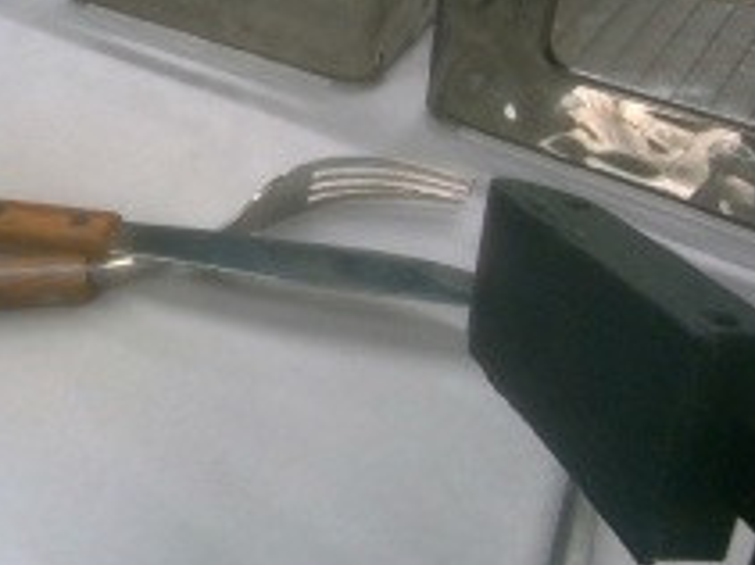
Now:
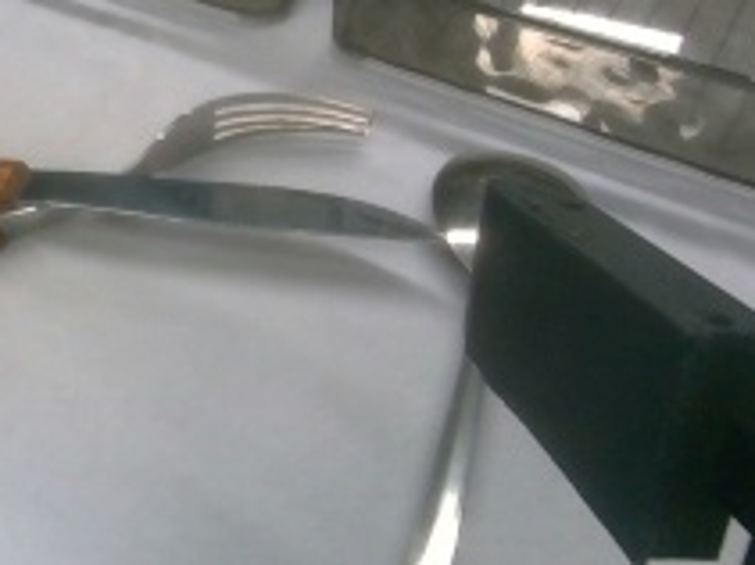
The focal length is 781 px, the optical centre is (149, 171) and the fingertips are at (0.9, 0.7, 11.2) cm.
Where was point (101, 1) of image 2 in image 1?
[192, 62]
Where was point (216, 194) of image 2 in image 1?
[311, 255]
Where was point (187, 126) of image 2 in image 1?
[284, 188]
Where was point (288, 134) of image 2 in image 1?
[384, 199]
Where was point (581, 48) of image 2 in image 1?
[690, 124]
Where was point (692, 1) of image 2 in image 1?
out of view
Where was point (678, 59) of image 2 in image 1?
out of view
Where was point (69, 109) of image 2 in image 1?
[162, 165]
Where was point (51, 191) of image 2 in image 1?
[146, 244]
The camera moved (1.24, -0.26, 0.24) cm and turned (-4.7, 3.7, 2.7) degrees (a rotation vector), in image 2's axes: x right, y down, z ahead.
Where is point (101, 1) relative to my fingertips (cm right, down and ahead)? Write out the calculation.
Match in image 1: (192, 62)
Lens distortion: small
Corrected for the turn = (192, 62) rotated by (4.7, -3.7, -2.7) degrees = (135, -5)
Disparity in x = 135 − 101 = 34 px
Pixels from centre = 135 − 149 = -14 px
Depth = (focal length × move right − pixels from centre × move ahead) ÷ disparity = (781 × 1.24 − (-14) × 0.24) ÷ 34 = (968.44 − (-3.36)) ÷ 34 = 971.8 ÷ 34 = 28.6 cm
Right of the camera = (x − centre x) × depth ÷ focal length = (101 − 149) × 28.6 ÷ 781 = -1.8 cm
Down from the camera = (y − centre y) × depth ÷ focal length = (1 − 171) × 28.6 ÷ 781 = -6.2 cm
From the fingertips = (right, down, depth) − fingertips = (-1.8, -6.2, 28.6) − (0.9, 0.7, 11.2) = (-2.7, -6.9, 17.4) cm
Is that point where the fingertips would close? no
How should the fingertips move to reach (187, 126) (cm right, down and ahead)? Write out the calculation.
Match in image 1: (284, 188)
Lens distortion: small
Corrected for the turn = (284, 188) rotated by (4.7, -3.7, -2.7) degrees = (232, 119)
Disparity in x = 232 − 187 = 45 px
Pixels from centre = 232 − 149 = 83 px
Depth = (focal length × move right − pixels from centre × move ahead) ÷ disparity = (781 × 1.24 − 83 × 0.24) ÷ 45 = (968.44 − 19.92) ÷ 45 = 948.52 ÷ 45 = 21.1 cm
Right of the camera = (x − centre x) × depth ÷ focal length = (187 − 149) × 21.1 ÷ 781 = 1.0 cm
Down from the camera = (y − centre y) × depth ÷ focal length = (126 − 171) × 21.1 ÷ 781 = -1.2 cm
From the fingertips = (right, down, depth) − fingertips = (1.0, -1.2, 21.1) − (0.9, 0.7, 11.2) = (0.1, -1.9, 9.9) cm
Is that point where the fingertips would close? no
